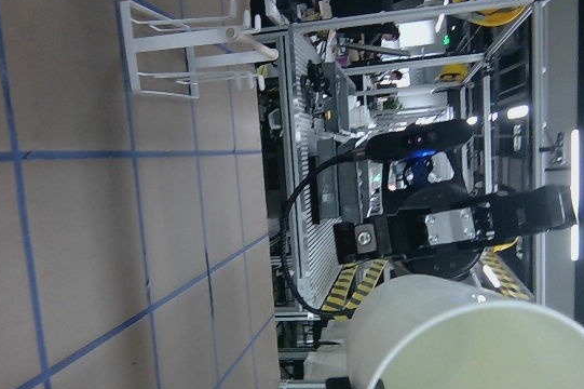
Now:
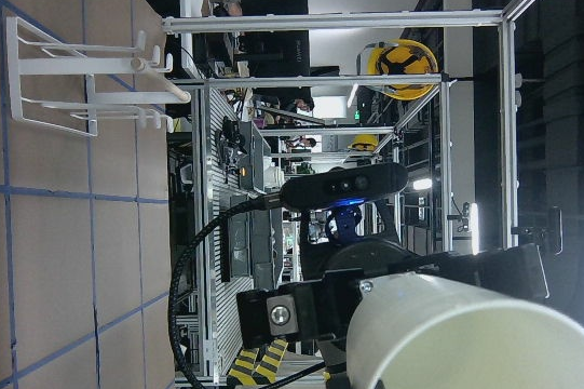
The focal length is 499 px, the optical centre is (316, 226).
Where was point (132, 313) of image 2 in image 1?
[236, 255]
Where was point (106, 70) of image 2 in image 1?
[205, 42]
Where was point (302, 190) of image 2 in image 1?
moved
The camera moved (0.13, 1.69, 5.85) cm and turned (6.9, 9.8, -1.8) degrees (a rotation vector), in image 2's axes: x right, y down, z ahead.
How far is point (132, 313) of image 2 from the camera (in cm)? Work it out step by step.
In image 1: (236, 255)
Lens distortion: small
Corrected for the turn = (236, 255) rotated by (-6.9, -9.8, 1.8) degrees = (141, 315)
Shift in x = 141 - 132 = 9 px, too small to triangulate
Estimated depth: about 105.7 cm
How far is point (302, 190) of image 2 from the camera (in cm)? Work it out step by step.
In image 1: it moved, so can't triangulate
Estimated depth: about 33.0 cm
